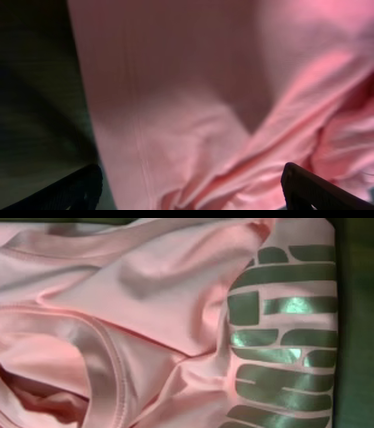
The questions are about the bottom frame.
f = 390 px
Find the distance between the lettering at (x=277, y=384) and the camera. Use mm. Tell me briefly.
198 mm or so.
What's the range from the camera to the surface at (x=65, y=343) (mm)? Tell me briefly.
The depth is 244 mm.
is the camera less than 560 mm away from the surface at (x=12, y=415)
yes
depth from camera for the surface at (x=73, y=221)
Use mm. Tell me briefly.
It's about 287 mm away.
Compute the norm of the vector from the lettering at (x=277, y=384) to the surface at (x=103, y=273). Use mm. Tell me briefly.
About 117 mm apart.
